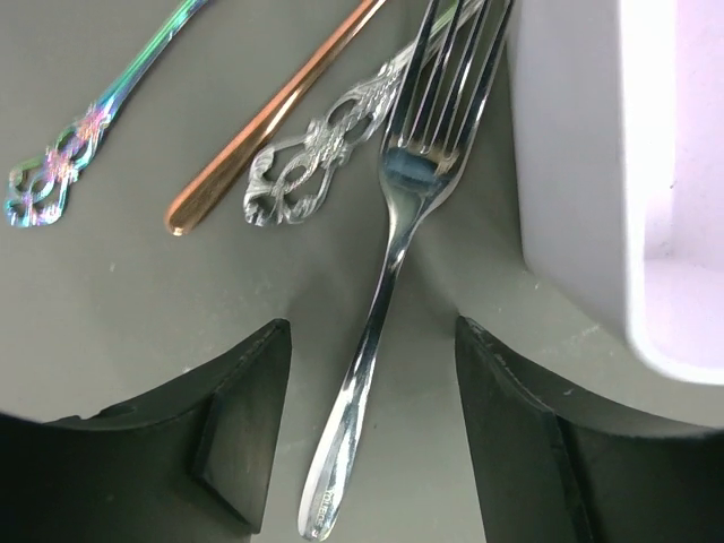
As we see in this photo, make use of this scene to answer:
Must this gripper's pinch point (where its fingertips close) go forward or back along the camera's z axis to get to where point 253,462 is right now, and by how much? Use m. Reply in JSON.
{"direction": "back", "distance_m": 0.044}

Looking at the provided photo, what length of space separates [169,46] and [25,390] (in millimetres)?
137

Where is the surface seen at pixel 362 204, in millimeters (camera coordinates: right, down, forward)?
(-2, -22, 144)

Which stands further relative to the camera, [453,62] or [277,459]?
[277,459]

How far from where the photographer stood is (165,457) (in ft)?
0.204

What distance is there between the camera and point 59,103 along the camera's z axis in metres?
0.142

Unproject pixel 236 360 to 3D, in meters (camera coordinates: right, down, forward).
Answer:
(-0.031, 0.021, 0.105)

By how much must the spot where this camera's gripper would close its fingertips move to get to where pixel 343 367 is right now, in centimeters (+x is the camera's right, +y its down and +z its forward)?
(-1.0, 1.5, 0.8)

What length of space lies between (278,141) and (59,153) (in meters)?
0.074

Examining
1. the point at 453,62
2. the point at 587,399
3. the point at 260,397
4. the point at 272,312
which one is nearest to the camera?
the point at 587,399

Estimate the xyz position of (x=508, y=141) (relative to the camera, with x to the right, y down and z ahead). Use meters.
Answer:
(0.044, -0.041, 0.137)

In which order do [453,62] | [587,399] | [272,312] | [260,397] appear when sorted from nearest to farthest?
1. [587,399]
2. [260,397]
3. [453,62]
4. [272,312]

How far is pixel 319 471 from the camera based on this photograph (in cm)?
16.4

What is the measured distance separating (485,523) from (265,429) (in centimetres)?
6.1

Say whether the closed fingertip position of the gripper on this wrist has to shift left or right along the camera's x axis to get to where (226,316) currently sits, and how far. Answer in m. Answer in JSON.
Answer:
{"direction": "left", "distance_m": 0.050}

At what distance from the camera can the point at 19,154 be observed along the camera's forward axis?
0.479 ft

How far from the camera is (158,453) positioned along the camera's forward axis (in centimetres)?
6.0

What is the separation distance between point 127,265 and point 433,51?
4.87 inches

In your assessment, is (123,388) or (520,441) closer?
(520,441)

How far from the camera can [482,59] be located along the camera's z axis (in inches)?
5.20

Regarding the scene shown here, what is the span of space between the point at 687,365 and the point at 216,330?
0.136 meters

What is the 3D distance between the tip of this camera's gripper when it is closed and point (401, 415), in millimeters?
36

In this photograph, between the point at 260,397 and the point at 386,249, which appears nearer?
the point at 260,397

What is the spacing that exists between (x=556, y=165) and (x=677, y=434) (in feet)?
0.251

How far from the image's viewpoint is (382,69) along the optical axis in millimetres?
135

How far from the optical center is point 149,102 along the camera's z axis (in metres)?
0.140

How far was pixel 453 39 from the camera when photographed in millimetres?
132
